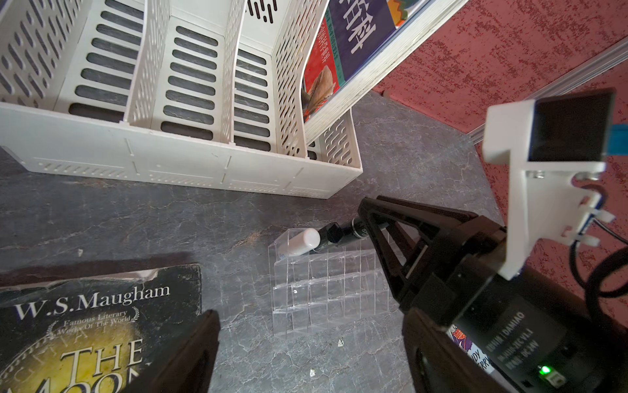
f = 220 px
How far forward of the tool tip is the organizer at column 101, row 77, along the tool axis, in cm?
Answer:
22.1 centimetres.
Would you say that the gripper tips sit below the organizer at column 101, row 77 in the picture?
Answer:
Yes.
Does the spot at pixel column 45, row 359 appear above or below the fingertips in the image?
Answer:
Below.
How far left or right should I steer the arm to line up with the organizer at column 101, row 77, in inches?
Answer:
Left: 9.5 inches.
